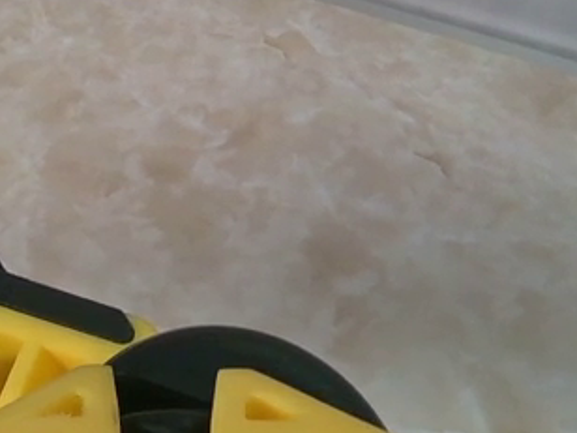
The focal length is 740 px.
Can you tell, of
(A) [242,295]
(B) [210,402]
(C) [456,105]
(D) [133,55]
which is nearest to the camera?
(B) [210,402]

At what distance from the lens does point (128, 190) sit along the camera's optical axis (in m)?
0.500

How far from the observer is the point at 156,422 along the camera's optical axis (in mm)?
94

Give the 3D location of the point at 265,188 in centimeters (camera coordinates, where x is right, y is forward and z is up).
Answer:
(-1.7, 49.5, 1.9)

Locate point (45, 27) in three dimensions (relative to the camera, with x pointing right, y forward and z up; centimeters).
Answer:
(-21.1, 60.9, 16.5)

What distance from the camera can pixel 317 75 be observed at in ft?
1.814

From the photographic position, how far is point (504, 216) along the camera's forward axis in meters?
0.475

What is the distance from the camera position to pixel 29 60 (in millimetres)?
584

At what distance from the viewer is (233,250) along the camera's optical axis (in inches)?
18.47

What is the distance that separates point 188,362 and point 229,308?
34.4 cm

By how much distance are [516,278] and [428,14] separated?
251 mm

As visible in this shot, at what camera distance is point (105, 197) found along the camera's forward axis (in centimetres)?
49.7

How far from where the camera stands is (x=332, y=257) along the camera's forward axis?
1.518ft

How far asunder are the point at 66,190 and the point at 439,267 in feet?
0.819

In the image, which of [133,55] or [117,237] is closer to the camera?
[117,237]

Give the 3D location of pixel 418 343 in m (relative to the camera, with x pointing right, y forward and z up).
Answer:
(0.069, 0.430, -0.068)

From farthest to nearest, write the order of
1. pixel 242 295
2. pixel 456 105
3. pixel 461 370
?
1. pixel 456 105
2. pixel 242 295
3. pixel 461 370

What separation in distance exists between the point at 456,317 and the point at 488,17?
26.0 centimetres

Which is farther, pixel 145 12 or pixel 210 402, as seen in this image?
pixel 145 12

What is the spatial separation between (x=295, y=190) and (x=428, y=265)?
96 mm

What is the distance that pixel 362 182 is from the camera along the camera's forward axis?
0.495m

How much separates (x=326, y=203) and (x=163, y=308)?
0.407 feet

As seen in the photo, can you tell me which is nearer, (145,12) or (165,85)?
(165,85)
